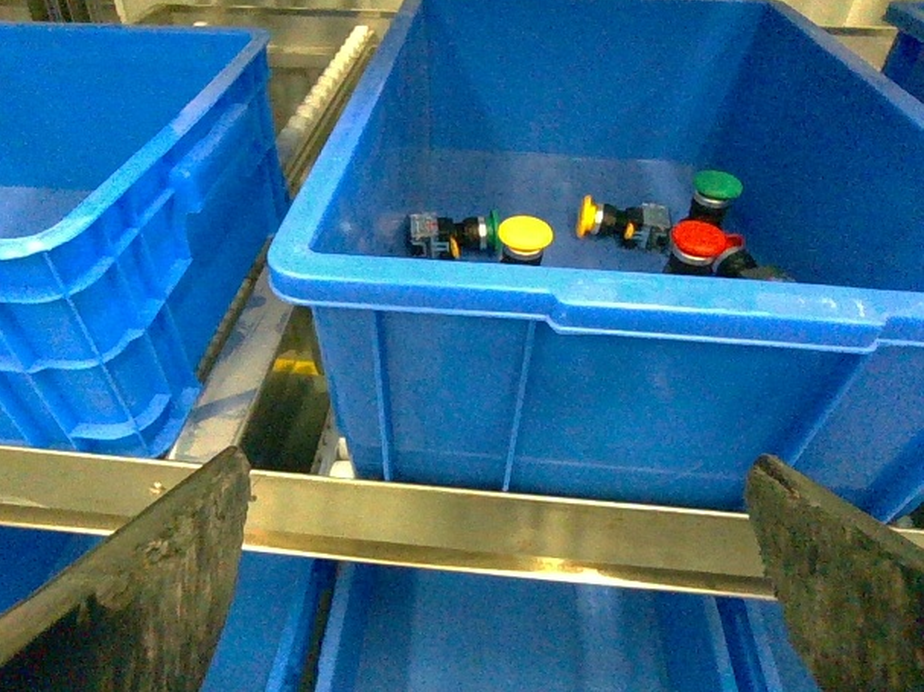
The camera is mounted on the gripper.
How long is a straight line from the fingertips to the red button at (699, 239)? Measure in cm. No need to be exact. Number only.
44
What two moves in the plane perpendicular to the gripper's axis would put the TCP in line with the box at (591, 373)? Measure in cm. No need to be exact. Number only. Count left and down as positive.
(-6, 8)
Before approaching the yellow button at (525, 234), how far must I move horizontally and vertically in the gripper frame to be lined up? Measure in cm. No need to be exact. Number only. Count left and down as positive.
(-6, 10)
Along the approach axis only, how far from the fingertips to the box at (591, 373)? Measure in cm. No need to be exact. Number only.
14
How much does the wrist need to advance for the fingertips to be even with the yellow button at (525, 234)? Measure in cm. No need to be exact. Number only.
38
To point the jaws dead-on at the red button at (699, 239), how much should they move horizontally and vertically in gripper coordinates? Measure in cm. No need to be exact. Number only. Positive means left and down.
(-20, 10)
